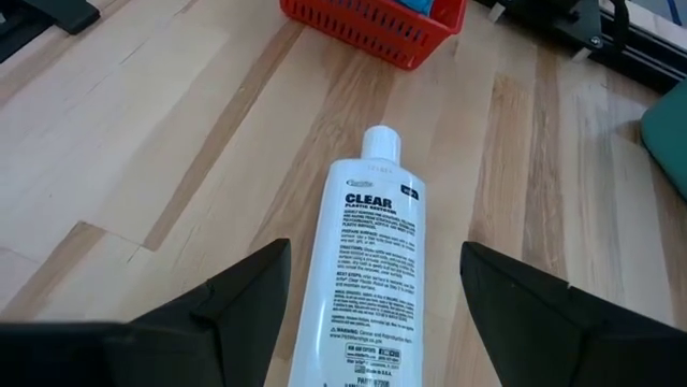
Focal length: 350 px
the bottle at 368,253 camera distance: 0.187 metres.
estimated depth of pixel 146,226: 0.195 metres.
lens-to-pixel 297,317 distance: 0.195 metres.
